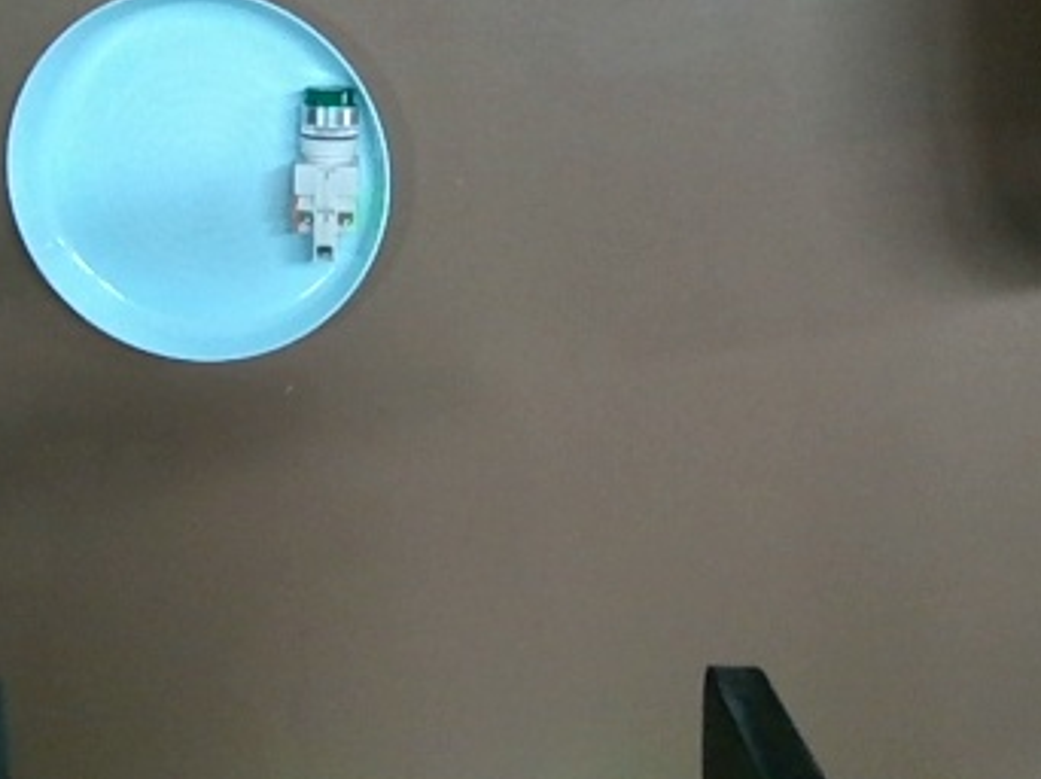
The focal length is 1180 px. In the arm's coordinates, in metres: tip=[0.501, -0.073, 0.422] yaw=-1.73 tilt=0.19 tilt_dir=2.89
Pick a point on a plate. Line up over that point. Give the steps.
Plate: pixel (153, 141)
Spot straight below the gripper: (429, 135)
Offset right in the picture ~ -0.135 m
Offset up in the picture ~ 0.001 m
Picture right, in the arm's axes = (cos(yaw), sin(yaw)) = (cos(-1.73), sin(-1.73)) = (-0.159, -0.987)
Picture up, in the arm's axes = (-sin(yaw), cos(yaw)) = (0.987, -0.159)
Move = offset right * picture right + offset up * picture up = -0.135 * (-0.159, -0.987) + 0.001 * (0.987, -0.159) = (0.022, 0.133) m
New position = tip + move = (0.501, -0.073) + (0.022, 0.133) = (0.523, 0.060) m
Distance to move = sqrt(0.022**2 + 0.133**2) = 0.135 m
Lined up to begin with (within 0.02 m)? 0.135 >= 0.02, so no
